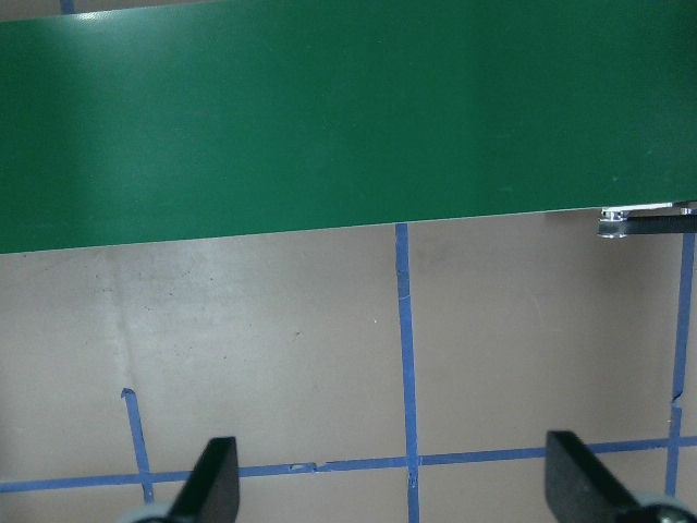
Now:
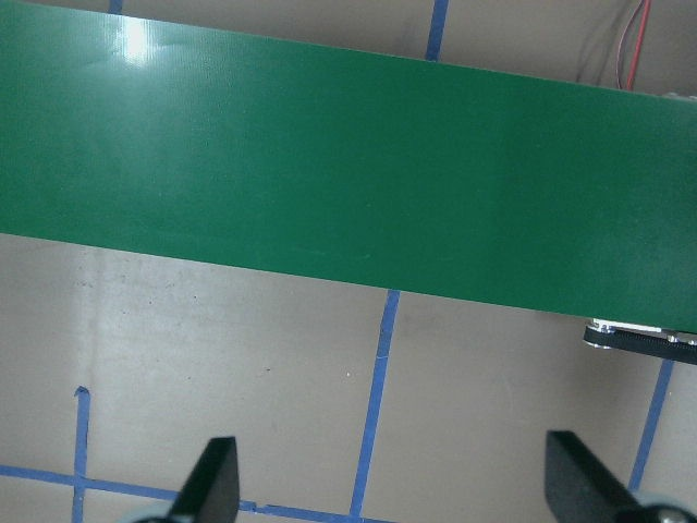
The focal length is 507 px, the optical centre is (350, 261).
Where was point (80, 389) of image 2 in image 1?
[124, 391]
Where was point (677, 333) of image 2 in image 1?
[689, 204]
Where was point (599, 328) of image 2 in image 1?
[611, 218]
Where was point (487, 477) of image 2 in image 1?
[532, 392]
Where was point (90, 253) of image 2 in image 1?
[103, 258]
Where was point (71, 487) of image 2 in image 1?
[139, 485]
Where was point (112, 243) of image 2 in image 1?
[119, 239]
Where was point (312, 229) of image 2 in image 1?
[304, 181]
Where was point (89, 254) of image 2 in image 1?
[102, 260]
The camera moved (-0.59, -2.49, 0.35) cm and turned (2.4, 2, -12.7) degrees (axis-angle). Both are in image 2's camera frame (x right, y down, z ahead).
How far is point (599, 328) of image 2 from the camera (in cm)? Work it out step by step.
Same point in image 1: (611, 218)
Lens distortion: small
With the camera's turn undone = (611, 218) rotated by (-2.4, -2, 12.7) degrees = (590, 295)
Parallax in y = 295 - 328 = -33 px
Pixels from centre = 295 - 261 = 34 px
Depth = (focal length * move down - pixels from centre * move ahead) / parallax = (507 * (-2.49) - 34 * 0.35) / (-33) = (-1262.43 - 11.9) / (-33) = -1274.33 / (-33) = 38.6 cm
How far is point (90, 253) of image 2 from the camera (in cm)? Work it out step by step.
Same point in image 1: (103, 258)
Lens distortion: small
With the camera's turn undone = (103, 258) rotated by (-2.4, -2, 12.7) degrees = (86, 222)
Parallax in y = 222 - 253 = -31 px
Pixels from centre = 222 - 261 = -39 px
Depth = (focal length * move down - pixels from centre * move ahead) / parallax = (507 * (-2.49) - (-39) * 0.35) / (-31) = (-1262.43 - (-13.65)) / (-31) = -1248.78 / (-31) = 40.3 cm
